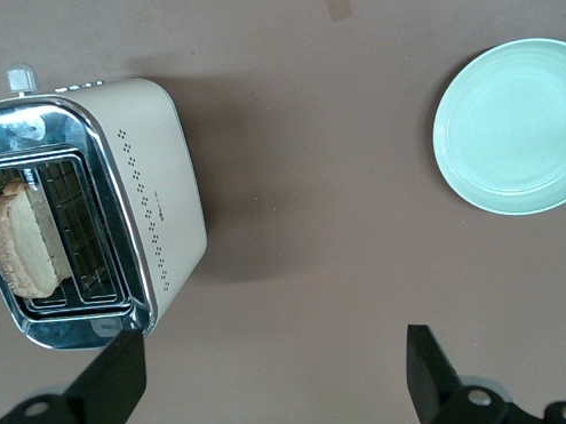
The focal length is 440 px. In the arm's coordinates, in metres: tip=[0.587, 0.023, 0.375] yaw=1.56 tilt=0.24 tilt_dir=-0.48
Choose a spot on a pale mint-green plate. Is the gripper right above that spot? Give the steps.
Pale mint-green plate: at (525, 130)
Where the gripper would land: (333, 124)
Offset right in the image ≈ 0.220 m
Offset up in the image ≈ -0.006 m
Image right, in the arm's axes = (cos(yaw), sin(yaw)) = (cos(1.56), sin(1.56)) = (0.011, 1.000)
Image up, in the arm's axes = (-sin(yaw), cos(yaw)) = (-1.000, 0.011)
Move = offset right × image right + offset up × image up = 0.220 × (0.011, 1.000) + (-0.006) × (-1.000, 0.011) = (0.008, 0.220) m
Goal = tip + move = (0.587, 0.023) + (0.008, 0.220) = (0.595, 0.243) m
Distance to move = √(0.008² + 0.220²) = 0.220 m
Lined up (within 0.02 m)? 0.220 ≥ 0.02, so no
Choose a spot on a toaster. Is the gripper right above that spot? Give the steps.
Toaster: at (98, 146)
Where the gripper would land: (333, 124)
Offset right in the image ≈ -0.186 m
Offset up in the image ≈ 0.019 m, ignoring height (the point only appears below the landing spot because of the viewpoint)
Image right, in the arm's axes = (cos(yaw), sin(yaw)) = (cos(1.56), sin(1.56)) = (0.011, 1.000)
Image up, in the arm's axes = (-sin(yaw), cos(yaw)) = (-1.000, 0.011)
Move = offset right × image right + offset up × image up = -0.186 × (0.011, 1.000) + 0.019 × (-1.000, 0.011) = (-0.021, -0.186) m
Goal = tip + move = (0.587, 0.023) + (-0.021, -0.186) = (0.566, -0.163) m
Distance to move = √((-0.021)² + (-0.186)²) = 0.187 m
Lined up (within 0.02 m)? 0.187 ≥ 0.02, so no
